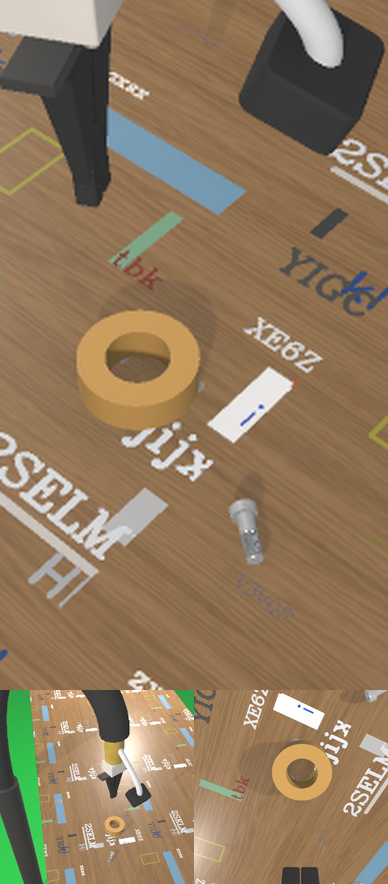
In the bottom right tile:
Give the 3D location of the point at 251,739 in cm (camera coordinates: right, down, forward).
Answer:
(-4.1, -4.9, 19.8)

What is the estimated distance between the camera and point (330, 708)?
7.17 inches

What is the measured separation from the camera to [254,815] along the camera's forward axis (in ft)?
0.78

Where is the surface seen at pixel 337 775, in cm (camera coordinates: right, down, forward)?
(5.1, -1.3, 21.0)

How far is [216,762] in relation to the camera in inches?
8.28

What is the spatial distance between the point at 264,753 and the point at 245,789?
0.05m

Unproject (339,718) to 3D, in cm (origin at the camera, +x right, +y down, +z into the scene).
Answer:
(4.8, -6.7, 18.5)

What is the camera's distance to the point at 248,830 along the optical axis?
9.70 inches

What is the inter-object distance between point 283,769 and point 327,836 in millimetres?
113

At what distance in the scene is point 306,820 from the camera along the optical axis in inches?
9.29

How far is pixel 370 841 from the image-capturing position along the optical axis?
0.803 feet

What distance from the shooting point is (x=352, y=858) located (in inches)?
10.15

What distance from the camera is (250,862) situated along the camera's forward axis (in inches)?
10.59

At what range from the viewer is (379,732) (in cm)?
18.9
